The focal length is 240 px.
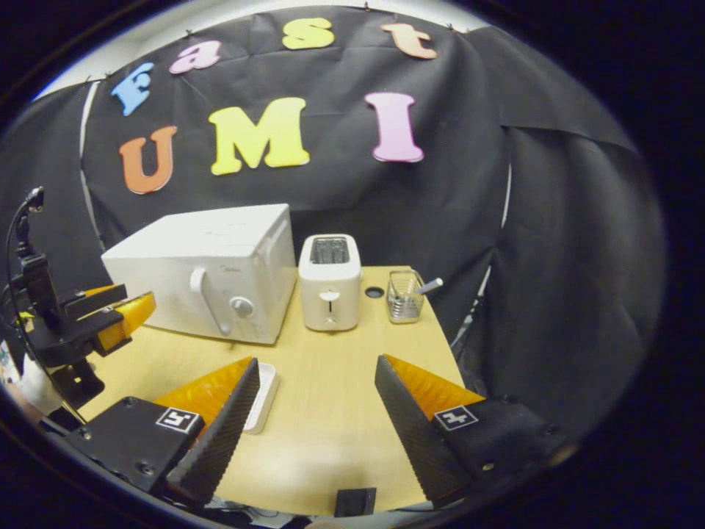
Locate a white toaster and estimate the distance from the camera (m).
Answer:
(329, 283), 0.451 m

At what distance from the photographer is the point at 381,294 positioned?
25.71 inches

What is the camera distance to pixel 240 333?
0.429m

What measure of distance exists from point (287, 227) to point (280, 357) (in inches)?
14.34

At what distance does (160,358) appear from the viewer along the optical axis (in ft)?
1.219

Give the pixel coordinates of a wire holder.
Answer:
[405, 297]

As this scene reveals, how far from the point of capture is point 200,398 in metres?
0.075

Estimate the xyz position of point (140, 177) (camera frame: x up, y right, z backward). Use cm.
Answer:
(41.7, -81.8, -58.2)

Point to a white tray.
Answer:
[262, 397]

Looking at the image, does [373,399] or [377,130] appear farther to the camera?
[377,130]

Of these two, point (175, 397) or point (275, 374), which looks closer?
point (175, 397)

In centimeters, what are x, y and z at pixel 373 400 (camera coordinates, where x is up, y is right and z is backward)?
(-27.0, 4.9, -35.3)

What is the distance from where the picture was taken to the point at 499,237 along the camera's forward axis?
2.590ft

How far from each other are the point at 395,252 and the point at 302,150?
52.8 centimetres

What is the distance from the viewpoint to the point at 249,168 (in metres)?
0.712

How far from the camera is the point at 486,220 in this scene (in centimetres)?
79.3

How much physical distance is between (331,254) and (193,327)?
0.378m

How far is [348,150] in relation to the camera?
69.9 cm

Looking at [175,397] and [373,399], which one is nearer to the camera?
[175,397]

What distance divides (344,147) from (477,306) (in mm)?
934
